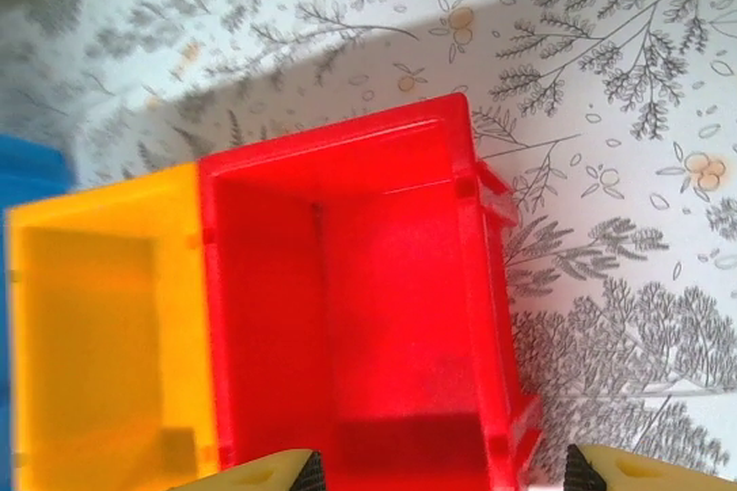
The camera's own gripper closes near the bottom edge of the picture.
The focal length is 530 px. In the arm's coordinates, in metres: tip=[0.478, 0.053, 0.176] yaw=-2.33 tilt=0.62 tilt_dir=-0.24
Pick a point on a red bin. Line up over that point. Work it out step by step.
Red bin: at (367, 338)
Where the gripper would land: (557, 374)
Error right in the image: about -0.096 m
Error up in the image: about 0.018 m
Image right, in the arm's axes = (cos(yaw), sin(yaw)) = (cos(-2.33), sin(-2.33)) = (-0.688, -0.725)
Image up, in the arm's axes = (-sin(yaw), cos(yaw)) = (0.725, -0.688)
Move = error right * image right + error up * image up = -0.096 * (-0.688, -0.725) + 0.018 * (0.725, -0.688) = (0.079, 0.057) m
New position = tip + move = (0.478, 0.053) + (0.079, 0.057) = (0.557, 0.110) m
Distance to move = sqrt(0.079^2 + 0.057^2) = 0.097 m
Lined up before moving (within 0.02 m)? 0.097 >= 0.02, so no
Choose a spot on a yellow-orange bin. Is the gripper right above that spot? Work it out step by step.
Yellow-orange bin: at (94, 351)
Where the gripper would land: (557, 374)
Error right in the image: about -0.237 m
Error up in the image: about 0.013 m
Image right, in the arm's axes = (cos(yaw), sin(yaw)) = (cos(-2.33), sin(-2.33)) = (-0.688, -0.725)
Image up, in the arm's axes = (-sin(yaw), cos(yaw)) = (0.725, -0.688)
Move = error right * image right + error up * image up = -0.237 * (-0.688, -0.725) + 0.013 * (0.725, -0.688) = (0.172, 0.163) m
New position = tip + move = (0.478, 0.053) + (0.172, 0.163) = (0.650, 0.216) m
Distance to move = sqrt(0.172^2 + 0.163^2) = 0.237 m
Lined up (within 0.02 m)? 0.237 >= 0.02, so no
